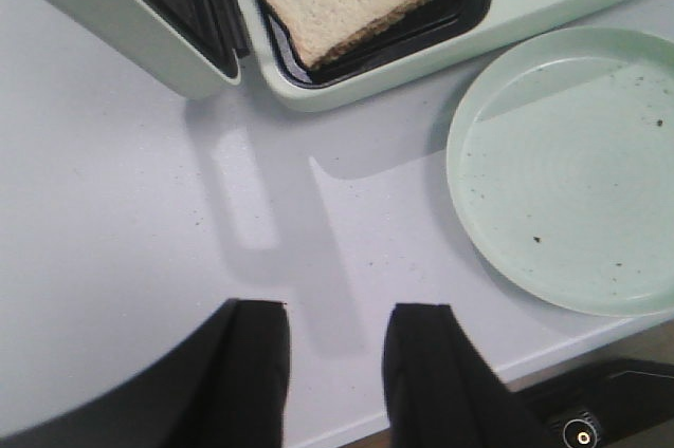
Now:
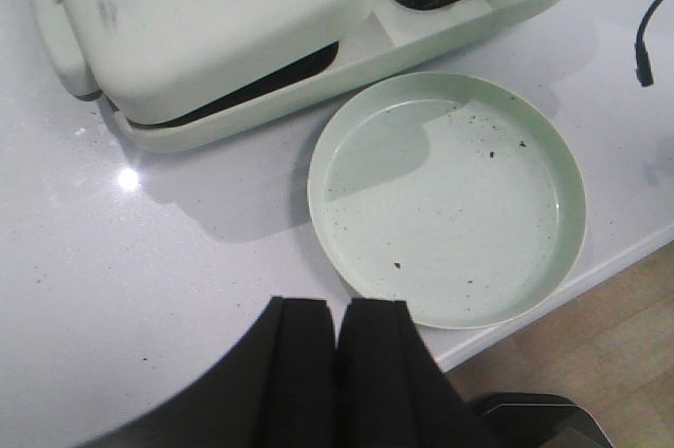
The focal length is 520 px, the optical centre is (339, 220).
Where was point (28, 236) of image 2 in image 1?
[189, 182]
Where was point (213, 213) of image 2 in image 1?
[350, 172]
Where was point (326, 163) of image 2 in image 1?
[468, 125]
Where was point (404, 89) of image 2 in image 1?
[564, 45]
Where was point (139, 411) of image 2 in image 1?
hidden
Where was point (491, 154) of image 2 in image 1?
[659, 123]
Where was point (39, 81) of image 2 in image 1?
hidden
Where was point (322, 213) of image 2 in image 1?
[459, 179]
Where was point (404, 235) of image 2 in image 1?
[547, 207]
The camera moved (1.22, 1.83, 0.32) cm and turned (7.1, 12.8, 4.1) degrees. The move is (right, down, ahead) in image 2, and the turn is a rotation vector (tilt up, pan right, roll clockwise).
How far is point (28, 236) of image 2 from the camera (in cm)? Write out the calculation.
In image 1: (189, 182)
Lens distortion: small
Corrected for the turn = (189, 182) rotated by (-7.1, -12.8, -4.1) degrees = (52, 263)
Shift in y = 263 − 236 = 27 px
Pixels from centre = 263 − 220 = 43 px
Depth = (focal length × move down − pixels from centre × move ahead) / shift = (520 × 1.83 − 43 × 0.32) / 27 = (951.6 − 13.76) / 27 = 937.84 / 27 = 34.7 cm
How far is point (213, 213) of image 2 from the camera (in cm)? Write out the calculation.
In image 1: (350, 172)
Lens distortion: small
Corrected for the turn = (350, 172) rotated by (-7.1, -12.8, -4.1) degrees = (231, 240)
Shift in y = 240 − 213 = 27 px
Pixels from centre = 240 − 220 = 20 px
Depth = (focal length × move down − pixels from centre × move ahead) / shift = (520 × 1.83 − 20 × 0.32) / 27 = (951.6 − 6.4) / 27 = 945.2 / 27 = 35.0 cm
